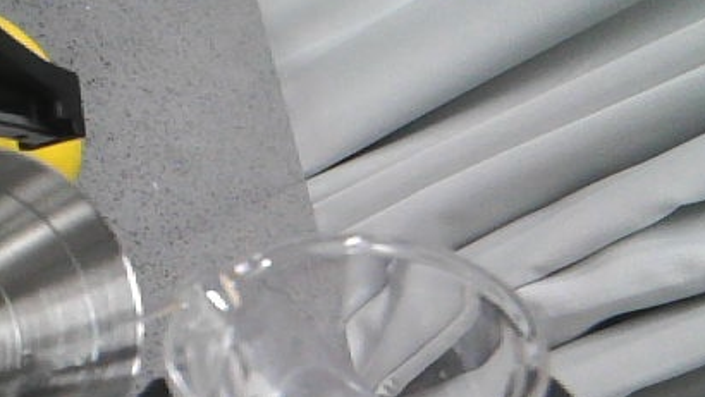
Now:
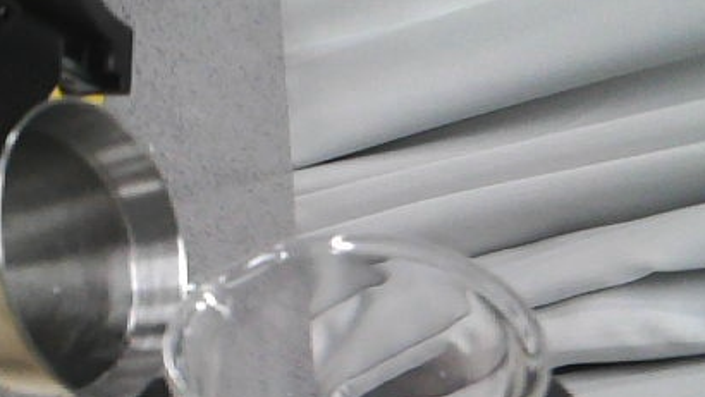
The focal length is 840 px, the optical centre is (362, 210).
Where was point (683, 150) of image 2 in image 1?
[685, 78]
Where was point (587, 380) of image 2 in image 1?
[631, 330]
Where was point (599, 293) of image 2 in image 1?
[628, 238]
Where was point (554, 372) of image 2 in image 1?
[600, 326]
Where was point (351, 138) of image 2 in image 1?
[356, 135]
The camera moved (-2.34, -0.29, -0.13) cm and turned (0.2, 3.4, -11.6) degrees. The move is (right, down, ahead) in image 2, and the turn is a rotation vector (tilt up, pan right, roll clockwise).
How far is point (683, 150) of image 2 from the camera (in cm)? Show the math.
In image 1: (685, 78)
Lens distortion: small
Without the rotation = (685, 78) rotated by (-0.2, -3.4, 11.6) degrees = (648, 145)
Disparity in x = 648 - 683 = -35 px
Pixels from centre = 648 - 362 = 286 px
Depth = (focal length * move right - pixels from centre * move ahead) / disparity = (840 * (-2.34) - 286 * (-0.13)) / (-35) = (-1965.6 - (-37.18)) / (-35) = -1928.42 / (-35) = 55.1 cm
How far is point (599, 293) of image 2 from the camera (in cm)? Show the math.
In image 1: (628, 238)
Lens distortion: small
Without the rotation = (628, 238) rotated by (-0.2, -3.4, 11.6) degrees = (563, 288)
Disparity in x = 563 - 599 = -36 px
Pixels from centre = 563 - 362 = 201 px
Depth = (focal length * move right - pixels from centre * move ahead) / disparity = (840 * (-2.34) - 201 * (-0.13)) / (-36) = (-1965.6 - (-26.13)) / (-36) = -1939.47 / (-36) = 53.9 cm
